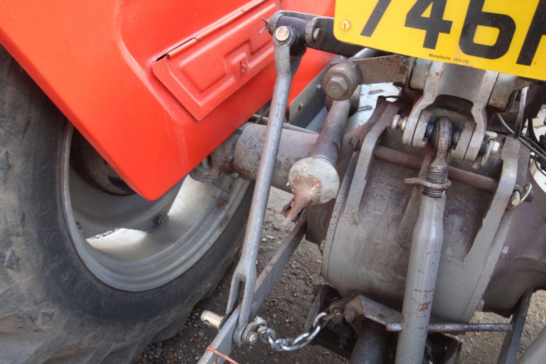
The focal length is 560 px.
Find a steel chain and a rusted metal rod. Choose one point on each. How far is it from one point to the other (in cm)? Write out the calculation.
Steel chain: pixel (291, 341), depth ≈ 88.0 cm
Rusted metal rod: pixel (451, 175), depth ≈ 83.0 cm
Difference across the image ≈ 35.1 cm
Depth difference = 88.0 - 83.0 = 5.0 cm
Straight-line distance = √(difference across the image² + depth difference²) = √(35.1² + 5.0²) = 35.5 cm
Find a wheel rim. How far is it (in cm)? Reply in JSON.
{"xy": [147, 225], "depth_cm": 116.7}
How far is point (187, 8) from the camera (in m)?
0.827
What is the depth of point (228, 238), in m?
1.248
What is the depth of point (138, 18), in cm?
76.1
